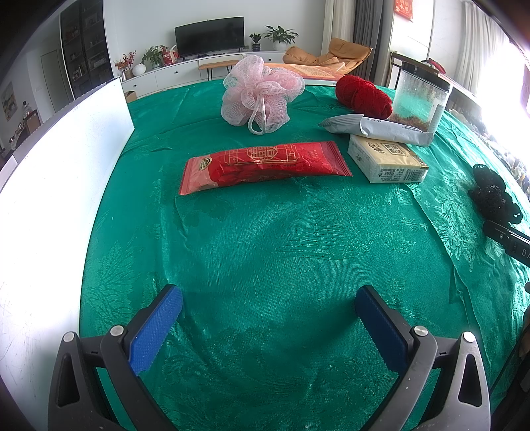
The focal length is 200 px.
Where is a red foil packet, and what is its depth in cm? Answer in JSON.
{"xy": [265, 165], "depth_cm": 14.1}
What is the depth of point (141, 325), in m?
0.065
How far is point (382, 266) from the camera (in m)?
0.118
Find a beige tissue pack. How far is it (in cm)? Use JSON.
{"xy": [387, 159], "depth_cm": 15.0}
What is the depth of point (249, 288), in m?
0.110
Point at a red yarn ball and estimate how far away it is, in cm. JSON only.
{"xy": [362, 94], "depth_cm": 23.3}
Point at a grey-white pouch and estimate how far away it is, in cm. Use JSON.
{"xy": [381, 129], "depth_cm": 15.3}
